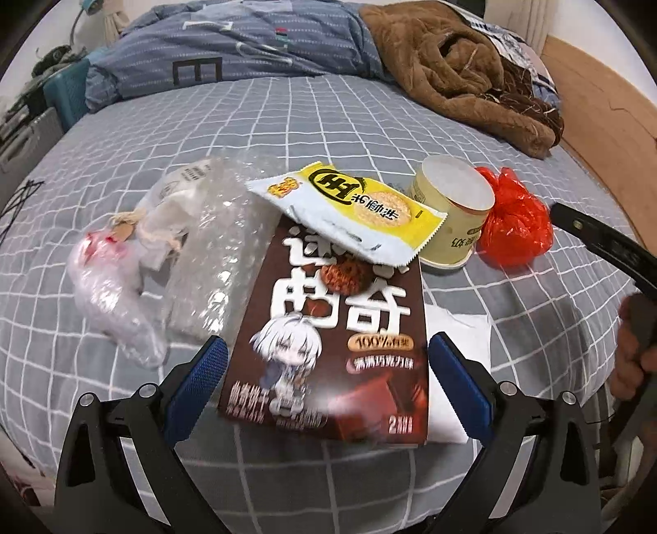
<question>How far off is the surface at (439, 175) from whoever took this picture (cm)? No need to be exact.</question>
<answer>~17 centimeters</answer>
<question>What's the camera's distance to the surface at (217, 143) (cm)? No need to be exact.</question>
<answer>~28 centimeters</answer>
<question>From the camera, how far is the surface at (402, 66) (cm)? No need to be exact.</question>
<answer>~49 centimeters</answer>
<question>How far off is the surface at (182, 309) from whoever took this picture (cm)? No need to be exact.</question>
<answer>~13 centimeters</answer>
